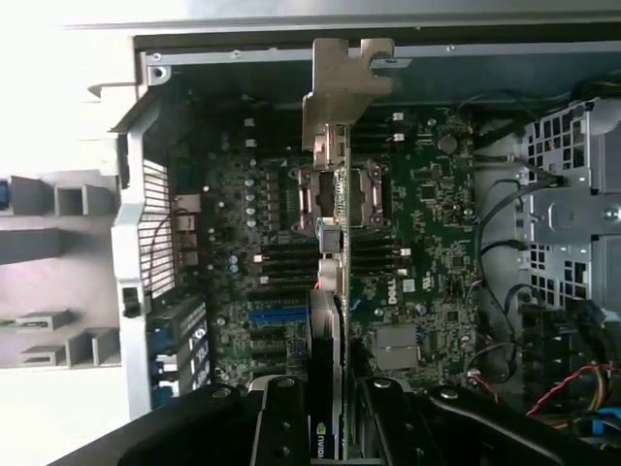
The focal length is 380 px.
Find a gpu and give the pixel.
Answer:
(342, 183)

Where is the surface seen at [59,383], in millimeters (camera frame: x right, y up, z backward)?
(-272, -159, -410)

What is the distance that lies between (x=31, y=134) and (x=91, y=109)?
69 millimetres

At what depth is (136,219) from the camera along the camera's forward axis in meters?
0.244

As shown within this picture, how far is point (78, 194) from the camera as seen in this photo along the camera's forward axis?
0.367 meters

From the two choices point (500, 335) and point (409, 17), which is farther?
point (500, 335)

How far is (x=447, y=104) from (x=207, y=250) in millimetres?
288

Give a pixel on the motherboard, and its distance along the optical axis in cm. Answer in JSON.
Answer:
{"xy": [427, 223], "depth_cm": 40.0}

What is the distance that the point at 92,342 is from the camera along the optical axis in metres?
0.370

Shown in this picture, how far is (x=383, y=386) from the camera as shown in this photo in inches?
4.04

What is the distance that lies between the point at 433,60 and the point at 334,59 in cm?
18.9

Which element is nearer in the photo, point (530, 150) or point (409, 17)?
point (409, 17)

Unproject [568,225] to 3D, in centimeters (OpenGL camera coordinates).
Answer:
(22.1, 1.0, -32.4)

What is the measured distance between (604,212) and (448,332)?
0.182 metres

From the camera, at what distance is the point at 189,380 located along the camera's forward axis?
1.058 feet

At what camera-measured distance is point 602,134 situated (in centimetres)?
31.9

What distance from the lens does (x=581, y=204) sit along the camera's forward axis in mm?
323

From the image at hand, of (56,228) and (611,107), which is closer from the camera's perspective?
(611,107)

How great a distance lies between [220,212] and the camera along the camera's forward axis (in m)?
0.390
